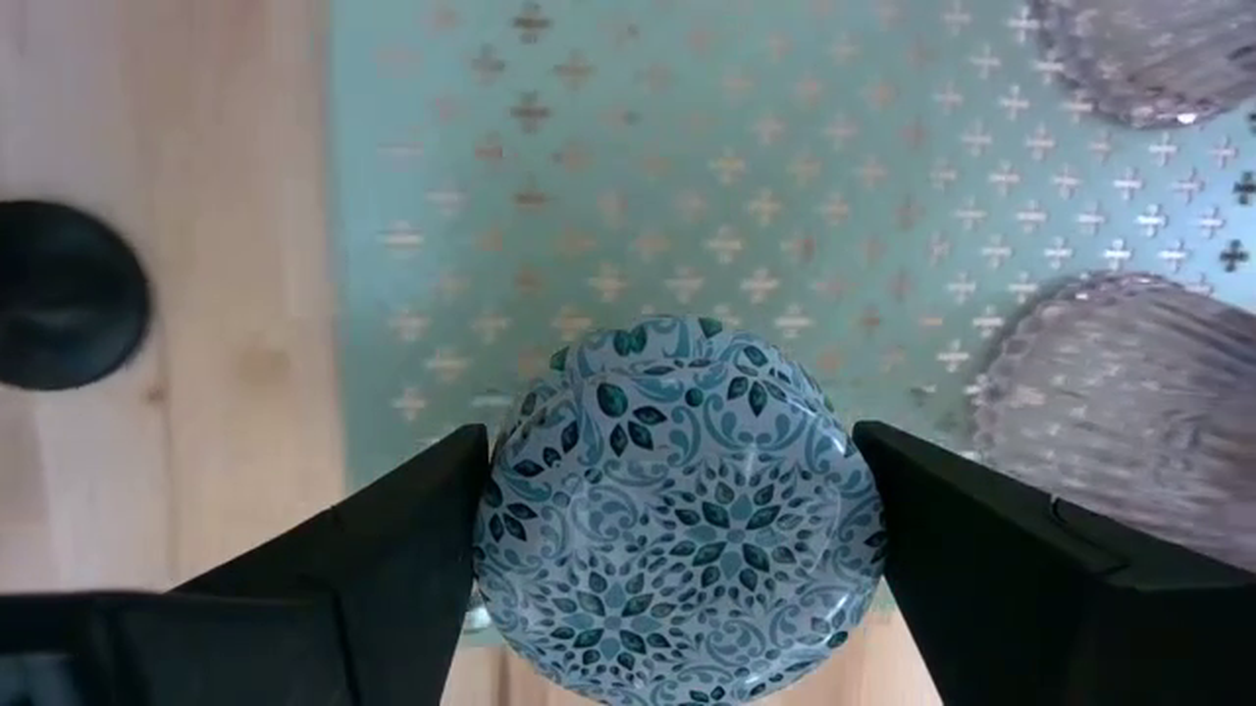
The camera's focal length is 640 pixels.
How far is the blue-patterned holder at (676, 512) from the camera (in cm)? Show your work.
Real span ≈ 5.8 cm
Edge pixels: (477, 510), (880, 510)
Span in pixels = 880 - 477 = 403 px
Distance = focal length * real span / span in pixels = 640 * 5.8 / 403 = 9.2 cm
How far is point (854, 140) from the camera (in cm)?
13.1
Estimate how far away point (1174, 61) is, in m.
0.130
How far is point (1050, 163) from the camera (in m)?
0.140
